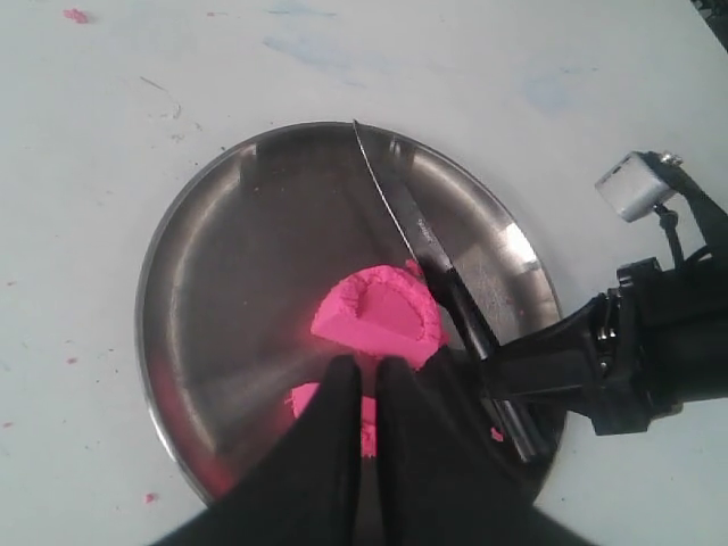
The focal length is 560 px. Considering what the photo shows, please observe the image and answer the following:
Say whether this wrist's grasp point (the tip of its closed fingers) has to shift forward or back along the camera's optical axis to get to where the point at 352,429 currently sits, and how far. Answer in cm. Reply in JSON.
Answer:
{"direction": "back", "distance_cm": 3.3}

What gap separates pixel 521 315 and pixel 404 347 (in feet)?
0.33

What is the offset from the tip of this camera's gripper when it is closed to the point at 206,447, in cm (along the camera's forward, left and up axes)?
(14.9, 7.7, -6.4)

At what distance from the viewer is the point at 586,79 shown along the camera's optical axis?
50.7 cm

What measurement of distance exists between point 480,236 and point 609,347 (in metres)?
0.15

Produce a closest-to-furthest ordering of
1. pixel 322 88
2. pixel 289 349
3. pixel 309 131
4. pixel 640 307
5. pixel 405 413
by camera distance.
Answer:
pixel 405 413
pixel 640 307
pixel 289 349
pixel 309 131
pixel 322 88

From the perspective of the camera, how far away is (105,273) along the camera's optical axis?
296 millimetres

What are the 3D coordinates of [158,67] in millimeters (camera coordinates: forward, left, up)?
(366, 133, 116)

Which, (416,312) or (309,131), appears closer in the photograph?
(416,312)

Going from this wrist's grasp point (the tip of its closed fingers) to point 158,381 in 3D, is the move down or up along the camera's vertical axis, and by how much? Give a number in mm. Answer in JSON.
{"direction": "down", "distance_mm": 33}

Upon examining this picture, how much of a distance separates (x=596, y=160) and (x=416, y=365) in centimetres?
26.0

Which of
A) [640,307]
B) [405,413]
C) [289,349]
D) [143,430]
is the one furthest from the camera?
[289,349]

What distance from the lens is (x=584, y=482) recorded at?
344 mm

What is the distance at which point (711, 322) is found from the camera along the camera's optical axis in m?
0.22

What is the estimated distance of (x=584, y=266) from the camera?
41.3 centimetres

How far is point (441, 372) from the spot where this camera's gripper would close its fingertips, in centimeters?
21.6

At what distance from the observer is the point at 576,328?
25.1 centimetres

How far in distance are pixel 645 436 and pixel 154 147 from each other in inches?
14.39

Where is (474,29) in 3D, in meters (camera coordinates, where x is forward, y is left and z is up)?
(0.479, -0.095, 0.185)

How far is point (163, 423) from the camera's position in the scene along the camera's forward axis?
0.869 feet

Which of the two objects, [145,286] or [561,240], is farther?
[561,240]

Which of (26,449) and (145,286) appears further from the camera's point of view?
(145,286)

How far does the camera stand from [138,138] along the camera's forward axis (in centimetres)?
33.8

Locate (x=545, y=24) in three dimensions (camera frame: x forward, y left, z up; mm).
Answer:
(519, -167, 205)

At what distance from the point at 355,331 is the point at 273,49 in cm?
21.7

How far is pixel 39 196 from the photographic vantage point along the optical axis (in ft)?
0.99

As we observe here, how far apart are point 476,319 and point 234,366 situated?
0.14 m
